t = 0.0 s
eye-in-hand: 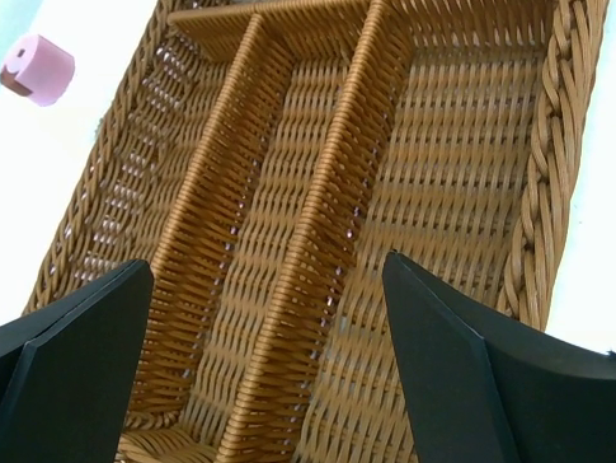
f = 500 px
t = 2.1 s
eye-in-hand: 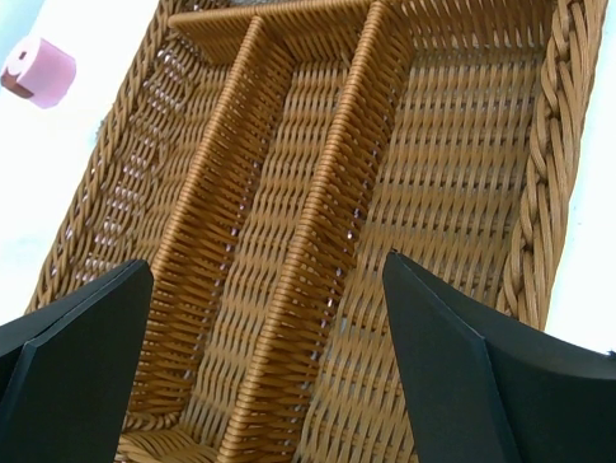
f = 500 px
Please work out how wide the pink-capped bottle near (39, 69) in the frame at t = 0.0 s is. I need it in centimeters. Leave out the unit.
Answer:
5
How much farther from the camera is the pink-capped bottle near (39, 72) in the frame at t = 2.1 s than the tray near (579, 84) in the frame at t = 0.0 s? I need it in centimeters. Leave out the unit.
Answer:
17
